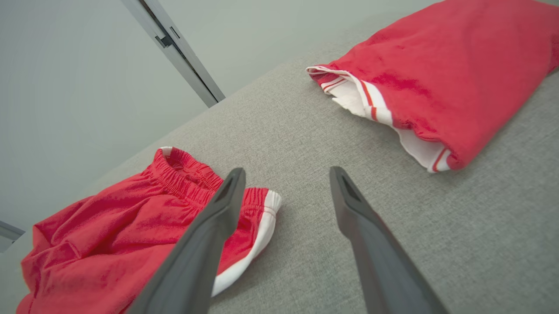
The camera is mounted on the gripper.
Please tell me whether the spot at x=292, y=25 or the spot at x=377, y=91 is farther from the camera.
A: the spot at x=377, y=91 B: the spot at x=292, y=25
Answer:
B
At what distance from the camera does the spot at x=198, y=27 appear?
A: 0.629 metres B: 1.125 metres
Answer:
A
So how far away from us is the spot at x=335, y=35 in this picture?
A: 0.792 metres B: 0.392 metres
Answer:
B
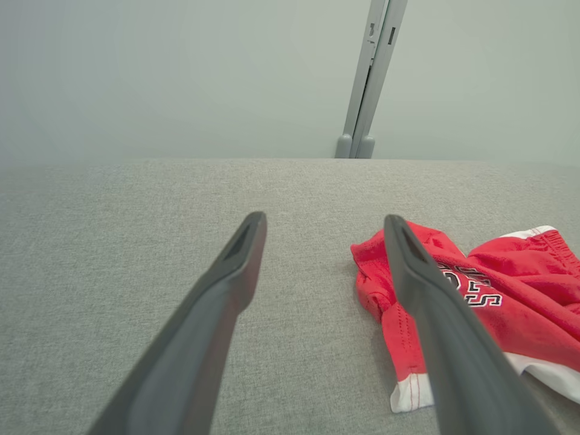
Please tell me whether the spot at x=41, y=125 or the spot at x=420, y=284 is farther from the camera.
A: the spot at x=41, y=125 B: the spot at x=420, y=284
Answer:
A
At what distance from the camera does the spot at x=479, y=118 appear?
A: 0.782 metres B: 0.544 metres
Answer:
A
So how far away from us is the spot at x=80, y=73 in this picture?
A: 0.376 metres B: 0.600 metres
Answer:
B
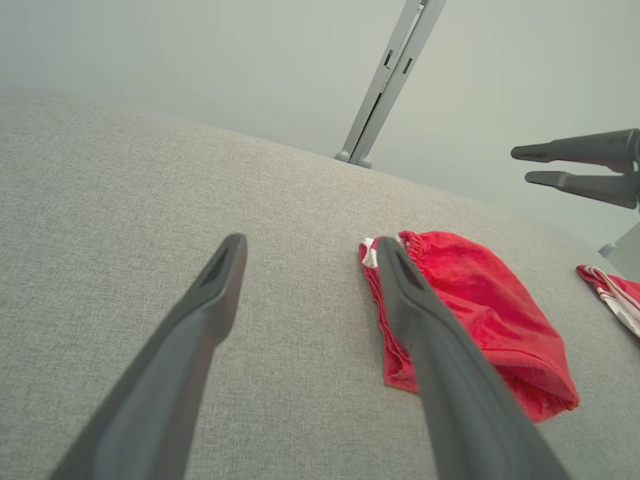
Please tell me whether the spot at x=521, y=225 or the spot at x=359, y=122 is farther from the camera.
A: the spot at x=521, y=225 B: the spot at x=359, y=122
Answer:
B
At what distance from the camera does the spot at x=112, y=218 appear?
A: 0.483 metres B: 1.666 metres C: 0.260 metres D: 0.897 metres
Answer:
C
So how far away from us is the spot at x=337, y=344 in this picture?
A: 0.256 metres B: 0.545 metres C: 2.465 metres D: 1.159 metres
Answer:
A
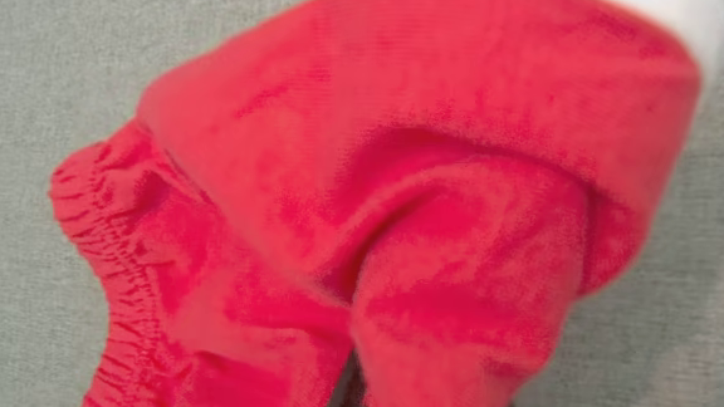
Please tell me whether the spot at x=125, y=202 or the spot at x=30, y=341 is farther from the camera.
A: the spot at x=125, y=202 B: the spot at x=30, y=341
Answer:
B
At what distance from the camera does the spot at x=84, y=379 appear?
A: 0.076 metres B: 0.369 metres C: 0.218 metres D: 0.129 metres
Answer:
C
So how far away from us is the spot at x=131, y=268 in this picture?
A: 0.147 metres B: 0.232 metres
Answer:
A
